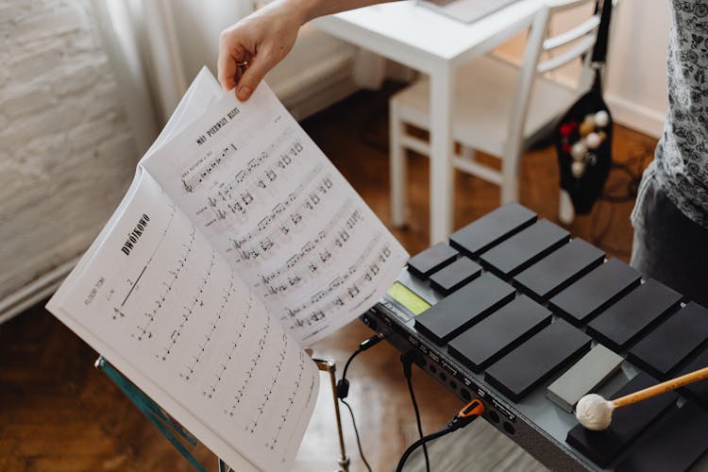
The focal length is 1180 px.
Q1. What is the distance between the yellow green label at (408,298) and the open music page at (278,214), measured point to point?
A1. 0.22 meters

